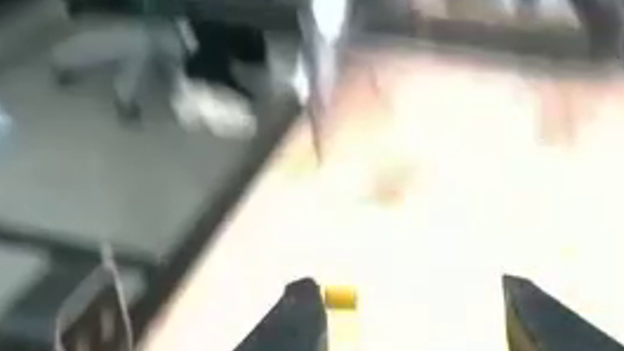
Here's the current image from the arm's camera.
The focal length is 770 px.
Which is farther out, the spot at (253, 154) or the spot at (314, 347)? the spot at (253, 154)
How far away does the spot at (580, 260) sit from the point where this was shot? approx. 0.398 m
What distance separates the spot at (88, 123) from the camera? approx. 2.470 m
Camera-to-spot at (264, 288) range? approx. 0.378 m
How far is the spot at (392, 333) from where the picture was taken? approx. 0.090 m
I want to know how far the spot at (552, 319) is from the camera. approx. 0.089 m
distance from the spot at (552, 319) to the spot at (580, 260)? approx. 0.331 m
